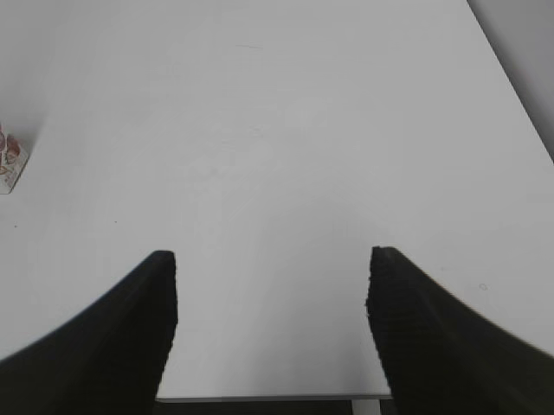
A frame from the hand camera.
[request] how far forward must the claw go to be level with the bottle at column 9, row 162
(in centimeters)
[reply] Still 30.4 centimeters.
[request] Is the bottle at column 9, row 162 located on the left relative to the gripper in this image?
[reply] yes
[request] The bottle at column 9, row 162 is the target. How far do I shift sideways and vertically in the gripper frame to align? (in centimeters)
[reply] You'd move 25.5 centimeters to the left and 7.5 centimeters down.
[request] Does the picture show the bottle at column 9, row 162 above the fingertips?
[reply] Yes.
